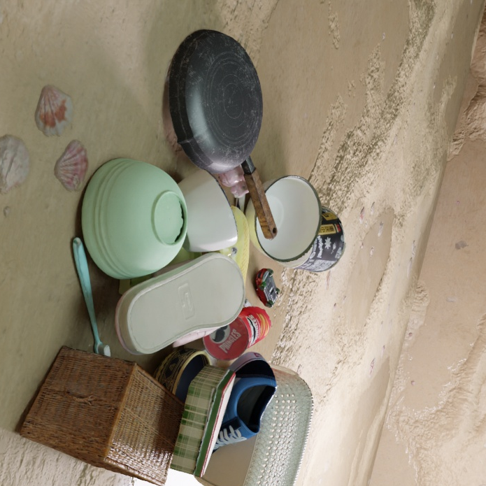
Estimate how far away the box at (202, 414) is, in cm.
87.7
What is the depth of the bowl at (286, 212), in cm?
114.7
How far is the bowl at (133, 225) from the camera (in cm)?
78.1
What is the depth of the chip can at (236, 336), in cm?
107.3
